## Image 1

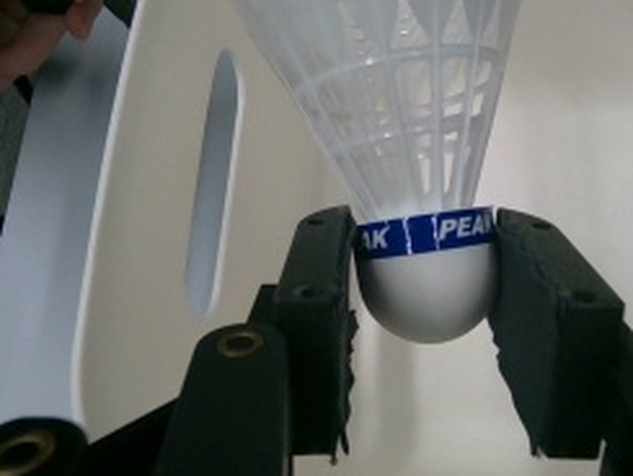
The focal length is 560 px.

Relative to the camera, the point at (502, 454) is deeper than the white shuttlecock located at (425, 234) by 138 mm.
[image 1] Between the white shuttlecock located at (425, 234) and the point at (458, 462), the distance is 173 mm.
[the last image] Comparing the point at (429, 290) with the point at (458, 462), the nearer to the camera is the point at (429, 290).
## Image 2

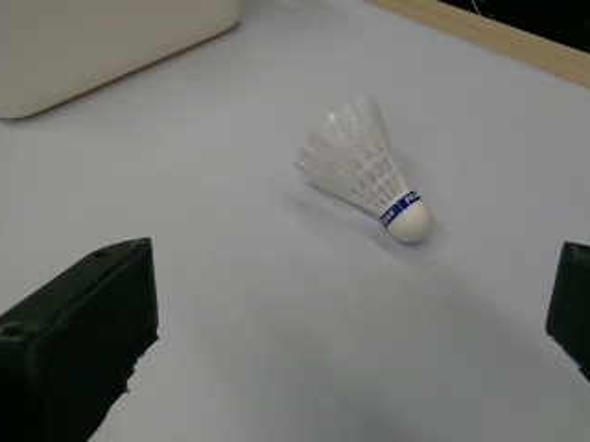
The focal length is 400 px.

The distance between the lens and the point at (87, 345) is 67 mm.
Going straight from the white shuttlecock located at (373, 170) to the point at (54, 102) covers 264 mm.
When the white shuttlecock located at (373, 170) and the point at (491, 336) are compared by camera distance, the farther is the white shuttlecock located at (373, 170).
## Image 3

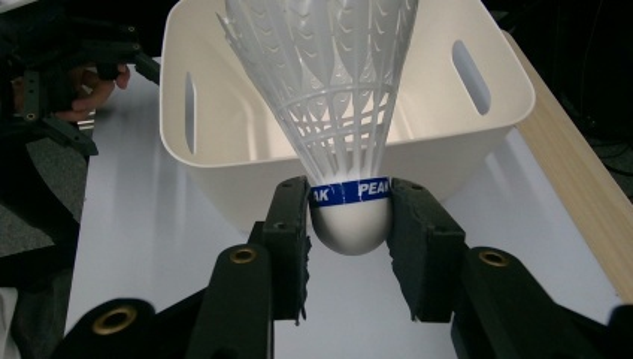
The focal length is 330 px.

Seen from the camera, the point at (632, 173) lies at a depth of 1235 mm.
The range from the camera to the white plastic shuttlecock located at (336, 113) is 84 mm.
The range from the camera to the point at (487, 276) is 62 mm.
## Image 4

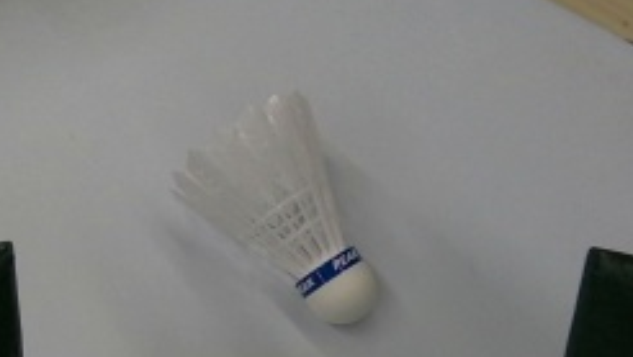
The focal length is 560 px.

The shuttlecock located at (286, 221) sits 197 mm from the camera.
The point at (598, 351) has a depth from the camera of 87 mm.
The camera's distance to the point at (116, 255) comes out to 220 mm.
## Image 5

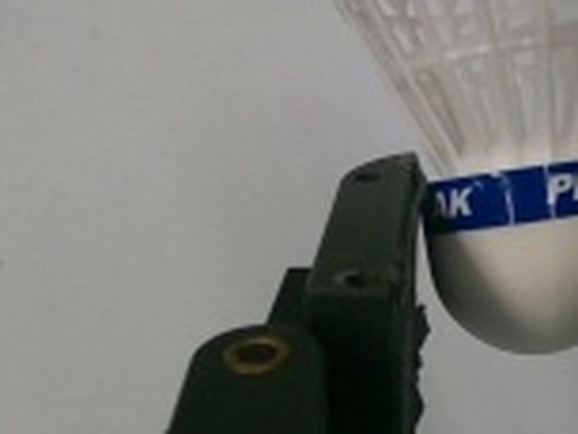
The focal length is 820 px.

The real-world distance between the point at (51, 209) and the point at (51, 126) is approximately 26 mm.
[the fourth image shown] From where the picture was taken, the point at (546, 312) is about 217 mm away.
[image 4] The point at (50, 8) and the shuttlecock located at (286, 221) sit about 214 mm from each other.
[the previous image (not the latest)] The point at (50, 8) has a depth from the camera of 310 mm.
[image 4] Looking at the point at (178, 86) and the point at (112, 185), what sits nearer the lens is the point at (112, 185).
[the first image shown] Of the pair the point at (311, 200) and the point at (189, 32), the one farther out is the point at (311, 200).
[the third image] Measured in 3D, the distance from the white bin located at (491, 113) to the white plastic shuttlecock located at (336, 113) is 248 mm.
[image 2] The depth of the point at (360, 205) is 232 mm.
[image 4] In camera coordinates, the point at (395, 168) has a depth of 255 mm.
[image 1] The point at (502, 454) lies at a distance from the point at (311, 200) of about 130 mm.
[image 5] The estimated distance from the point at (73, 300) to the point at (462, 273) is 157 mm.
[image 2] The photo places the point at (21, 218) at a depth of 266 mm.
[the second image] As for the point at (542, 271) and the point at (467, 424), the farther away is the point at (542, 271).
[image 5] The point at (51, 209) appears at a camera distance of 242 mm.
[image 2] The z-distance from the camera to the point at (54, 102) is 322 mm.
